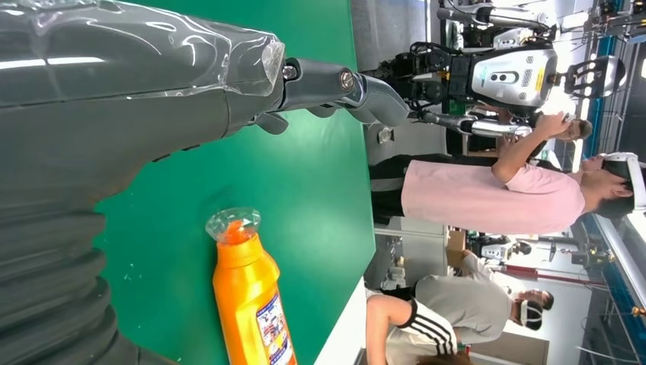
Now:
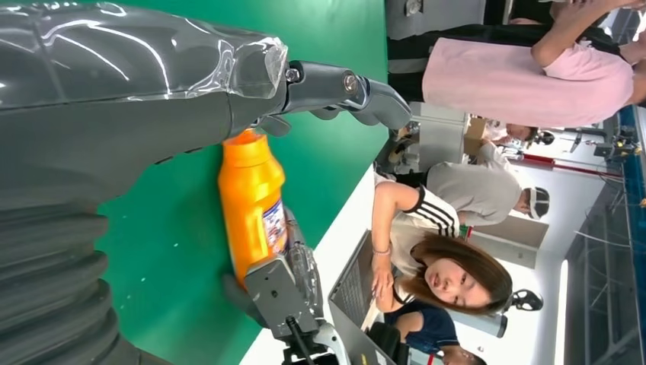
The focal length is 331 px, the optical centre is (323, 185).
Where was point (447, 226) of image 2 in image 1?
[444, 341]
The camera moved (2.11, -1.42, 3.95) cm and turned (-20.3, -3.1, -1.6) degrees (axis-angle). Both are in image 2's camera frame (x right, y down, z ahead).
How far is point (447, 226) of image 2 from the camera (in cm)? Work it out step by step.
In image 1: (444, 341)
Lens distortion: small
With the camera's turn undone = (444, 341) rotated by (20.3, 3.1, 1.6) degrees = (450, 218)
Parallax in y = 218 - 226 = -8 px, too small to triangulate
Depth ≈ 120.8 cm
